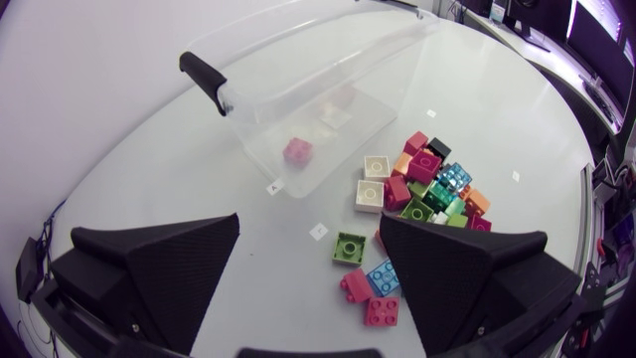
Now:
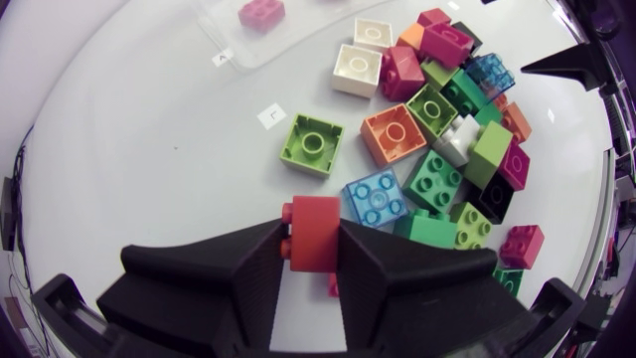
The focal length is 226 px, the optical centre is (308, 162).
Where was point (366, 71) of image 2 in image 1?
[375, 197]
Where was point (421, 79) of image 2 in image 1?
[409, 196]
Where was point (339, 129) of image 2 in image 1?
[364, 238]
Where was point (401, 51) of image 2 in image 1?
[395, 180]
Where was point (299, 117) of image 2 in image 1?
[340, 234]
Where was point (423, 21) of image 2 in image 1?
[408, 148]
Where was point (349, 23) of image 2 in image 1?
[360, 156]
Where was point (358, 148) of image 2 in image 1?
[374, 245]
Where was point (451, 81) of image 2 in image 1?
[428, 191]
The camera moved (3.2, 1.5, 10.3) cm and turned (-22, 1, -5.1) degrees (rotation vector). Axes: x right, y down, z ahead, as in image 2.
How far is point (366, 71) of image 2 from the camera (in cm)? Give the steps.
Same point in image 1: (375, 197)
Lens distortion: too large to triangulate
Depth by eye ~ 14.8 cm
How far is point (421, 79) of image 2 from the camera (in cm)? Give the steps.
Same point in image 1: (409, 196)
Lens distortion: too large to triangulate
Depth by eye ~ 13.3 cm
